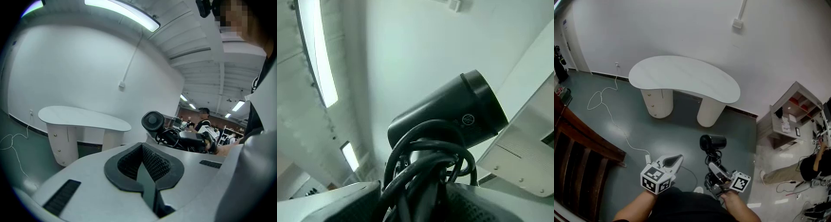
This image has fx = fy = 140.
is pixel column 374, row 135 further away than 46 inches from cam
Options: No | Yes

Yes

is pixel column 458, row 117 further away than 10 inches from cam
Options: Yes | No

No

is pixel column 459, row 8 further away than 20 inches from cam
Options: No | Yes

Yes

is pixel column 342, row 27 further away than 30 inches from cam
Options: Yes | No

Yes

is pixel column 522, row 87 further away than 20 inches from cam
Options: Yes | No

Yes

